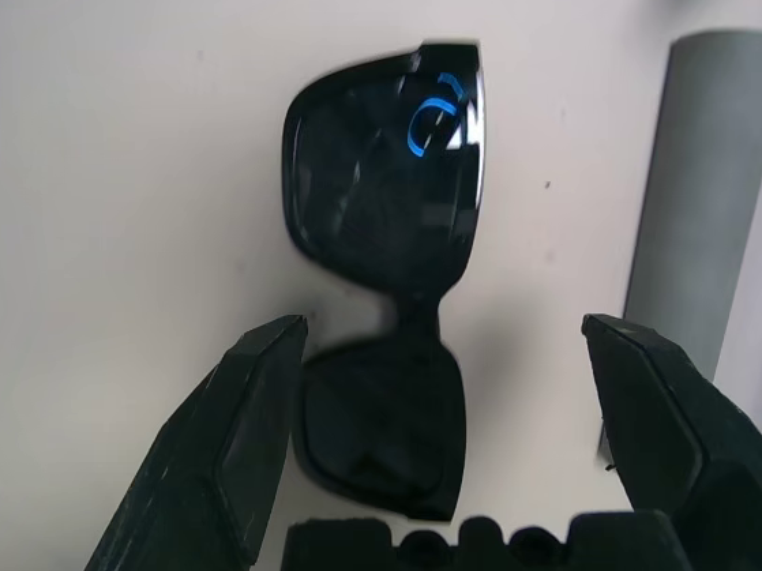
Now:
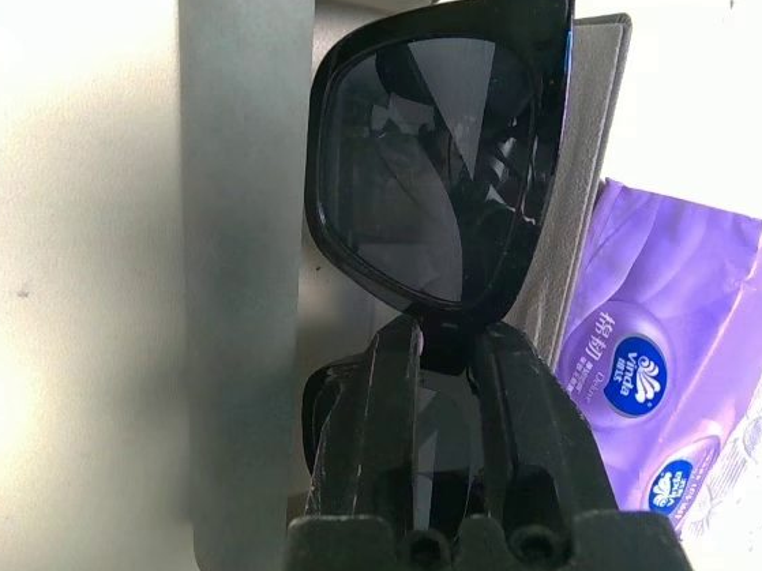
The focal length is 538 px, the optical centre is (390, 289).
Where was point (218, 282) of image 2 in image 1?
[681, 259]
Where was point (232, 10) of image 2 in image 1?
[740, 80]
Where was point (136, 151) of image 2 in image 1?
[623, 172]
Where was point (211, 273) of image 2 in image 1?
[676, 253]
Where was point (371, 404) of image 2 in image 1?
on the gripper
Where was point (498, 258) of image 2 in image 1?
moved
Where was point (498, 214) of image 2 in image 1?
moved
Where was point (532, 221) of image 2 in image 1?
moved
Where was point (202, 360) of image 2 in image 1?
[652, 315]
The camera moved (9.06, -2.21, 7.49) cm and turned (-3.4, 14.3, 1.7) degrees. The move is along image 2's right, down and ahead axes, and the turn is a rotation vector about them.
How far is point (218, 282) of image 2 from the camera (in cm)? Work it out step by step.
Match in image 1: (681, 259)
Lens distortion: small
With the camera's turn undone = (681, 259) rotated by (3.4, -14.3, -1.7) degrees = (525, 225)
Disparity in x = 525 - 218 = 307 px
Pixels from centre = 525 - 390 = 135 px
Depth = (focal length · move right - pixels from centre · move ahead) / disparity = (538 · 9.06 - 135 · 7.49) / 307 = (4874.28 - 1011.15) / 307 = 3863.13 / 307 = 12.6 cm
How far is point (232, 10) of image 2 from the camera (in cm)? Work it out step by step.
Match in image 1: (740, 80)
Lens distortion: small
With the camera's turn undone = (740, 80) rotated by (3.4, -14.3, -1.7) degrees = (572, 61)
Disparity in x = 572 - 232 = 340 px
Pixels from centre = 572 - 390 = 182 px
Depth = (focal length · move right - pixels from centre · move ahead) / disparity = (538 · 9.06 - 182 · 7.49) / 340 = (4874.28 - 1363.18) / 340 = 3511.1 / 340 = 10.3 cm
